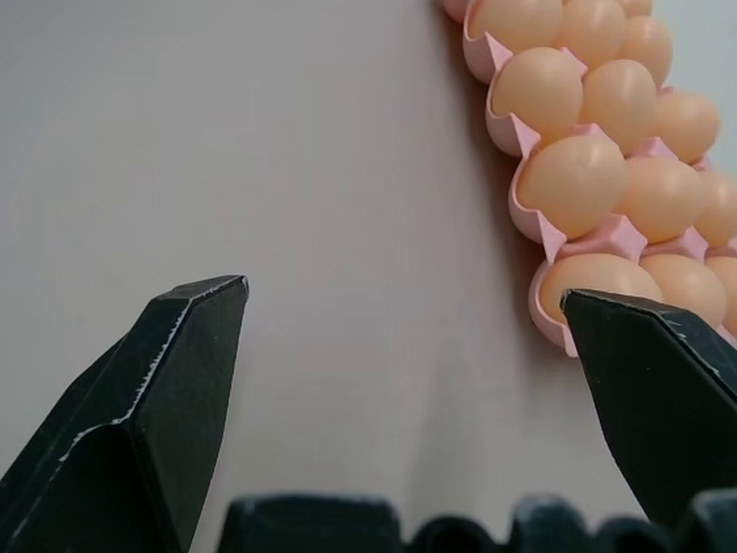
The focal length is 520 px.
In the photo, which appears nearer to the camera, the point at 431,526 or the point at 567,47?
the point at 431,526

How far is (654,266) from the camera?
217mm

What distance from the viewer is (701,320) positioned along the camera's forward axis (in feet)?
0.235

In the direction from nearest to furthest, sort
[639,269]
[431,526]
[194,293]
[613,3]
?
[431,526] → [194,293] → [639,269] → [613,3]

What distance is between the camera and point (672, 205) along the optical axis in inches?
8.74

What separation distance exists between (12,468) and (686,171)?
0.837 ft

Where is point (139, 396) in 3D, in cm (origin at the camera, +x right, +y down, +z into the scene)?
(-2.6, 1.4, 6.0)

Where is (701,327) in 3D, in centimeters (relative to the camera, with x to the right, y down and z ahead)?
(4.6, 0.7, 7.1)

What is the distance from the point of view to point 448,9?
26.7cm

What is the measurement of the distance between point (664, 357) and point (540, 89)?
0.170 metres

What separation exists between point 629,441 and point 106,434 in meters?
0.075

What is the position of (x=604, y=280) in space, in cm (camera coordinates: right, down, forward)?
(8.9, 0.1, 19.3)

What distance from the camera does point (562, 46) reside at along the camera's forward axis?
10.01 inches

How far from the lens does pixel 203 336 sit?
0.256 feet

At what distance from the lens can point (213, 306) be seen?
0.084 m

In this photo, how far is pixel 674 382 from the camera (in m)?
0.069

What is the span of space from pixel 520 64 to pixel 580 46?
6.2cm

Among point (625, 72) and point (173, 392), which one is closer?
point (173, 392)

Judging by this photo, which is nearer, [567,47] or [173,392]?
[173,392]

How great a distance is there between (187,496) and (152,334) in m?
0.023

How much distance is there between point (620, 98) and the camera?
0.238 m

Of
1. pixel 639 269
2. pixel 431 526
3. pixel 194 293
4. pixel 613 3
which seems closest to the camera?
pixel 431 526

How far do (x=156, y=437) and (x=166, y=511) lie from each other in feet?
0.034
